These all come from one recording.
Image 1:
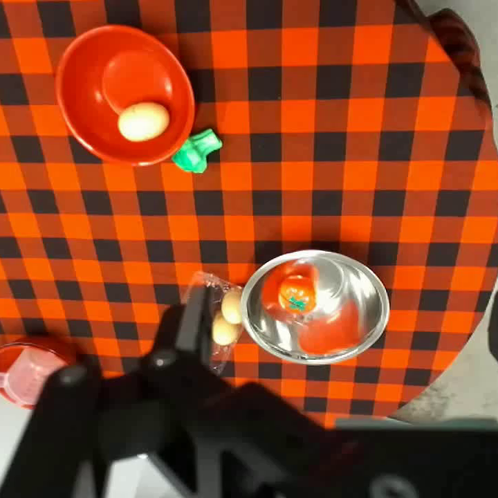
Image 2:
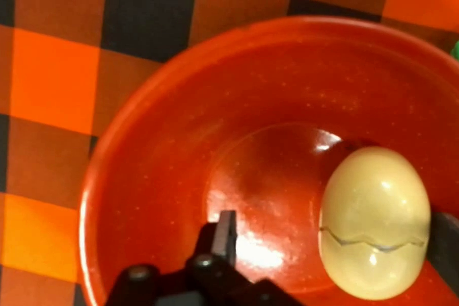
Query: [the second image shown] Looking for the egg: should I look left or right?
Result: Right.
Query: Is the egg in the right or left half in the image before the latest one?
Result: Left.
